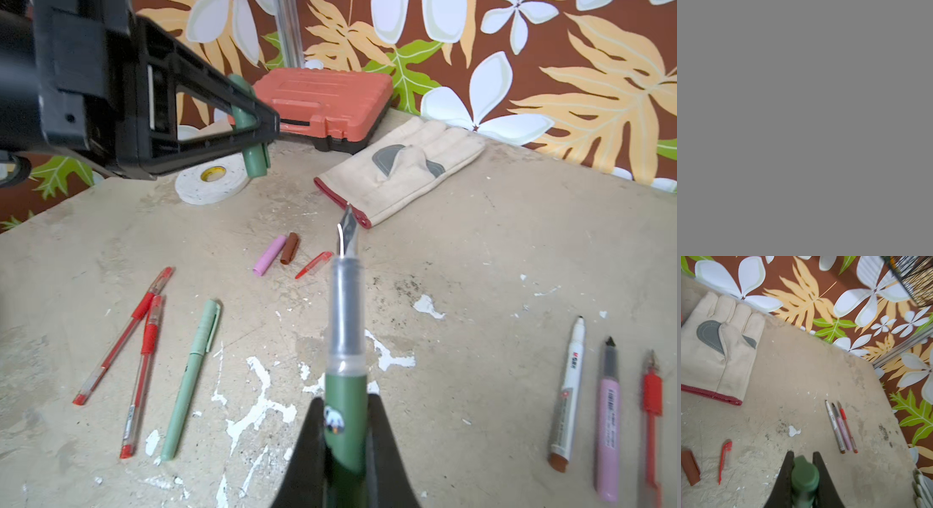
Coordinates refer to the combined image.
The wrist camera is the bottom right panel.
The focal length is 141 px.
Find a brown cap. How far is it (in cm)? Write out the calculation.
Position in the image: (688, 470)
Opposite edges: (683, 450), (697, 482)
Size in the image = √((697 − 683)² + (482 − 450)²) = 35 px
Physical size ≈ 4.3 cm
Distance from the camera = focal length × physical size / size in the image = 141 × 4.3 / 35 = 17.3 cm
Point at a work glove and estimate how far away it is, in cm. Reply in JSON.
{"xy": [711, 350], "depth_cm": 26.4}
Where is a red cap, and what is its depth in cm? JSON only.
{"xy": [725, 459], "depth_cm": 21.2}
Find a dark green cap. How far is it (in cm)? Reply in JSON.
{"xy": [804, 476], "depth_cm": 6.3}
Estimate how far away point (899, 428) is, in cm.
59.9
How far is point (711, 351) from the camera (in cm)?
26.3
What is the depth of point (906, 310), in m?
0.547
